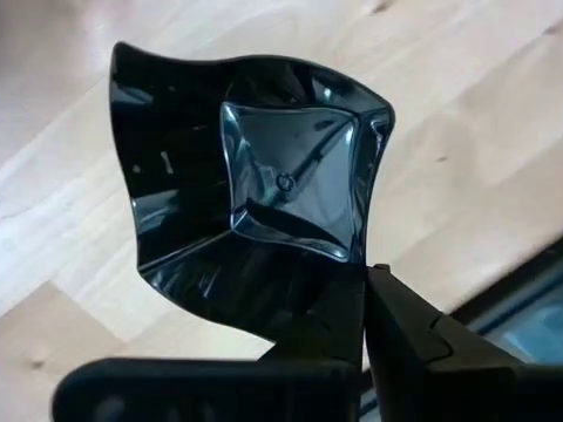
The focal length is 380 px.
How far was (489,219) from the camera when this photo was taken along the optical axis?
7.33 inches

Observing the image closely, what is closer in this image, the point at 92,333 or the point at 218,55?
the point at 218,55

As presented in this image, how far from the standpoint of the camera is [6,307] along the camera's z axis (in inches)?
7.38

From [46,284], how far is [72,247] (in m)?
0.023

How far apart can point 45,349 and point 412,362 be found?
0.653ft

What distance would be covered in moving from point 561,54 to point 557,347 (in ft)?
0.543

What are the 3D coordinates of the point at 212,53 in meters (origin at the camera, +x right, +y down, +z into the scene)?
(-0.028, -0.064, 0.158)

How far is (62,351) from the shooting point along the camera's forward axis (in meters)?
0.196

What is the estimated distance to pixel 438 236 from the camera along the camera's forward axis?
187 millimetres

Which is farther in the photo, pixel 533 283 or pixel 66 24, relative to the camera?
pixel 533 283

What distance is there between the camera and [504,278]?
0.646 ft

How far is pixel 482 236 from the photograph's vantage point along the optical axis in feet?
0.619

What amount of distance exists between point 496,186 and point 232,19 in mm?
145

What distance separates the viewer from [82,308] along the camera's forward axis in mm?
190

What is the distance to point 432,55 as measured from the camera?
0.162 metres

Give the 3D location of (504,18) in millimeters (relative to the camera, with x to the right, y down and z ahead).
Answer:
(98, -85, 158)

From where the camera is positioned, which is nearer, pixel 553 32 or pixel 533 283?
pixel 553 32

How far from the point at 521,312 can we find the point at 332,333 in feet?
0.623

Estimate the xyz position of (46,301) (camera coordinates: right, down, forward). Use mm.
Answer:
(-110, 43, 188)

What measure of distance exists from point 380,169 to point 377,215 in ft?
0.074

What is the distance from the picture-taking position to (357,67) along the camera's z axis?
16.2 cm
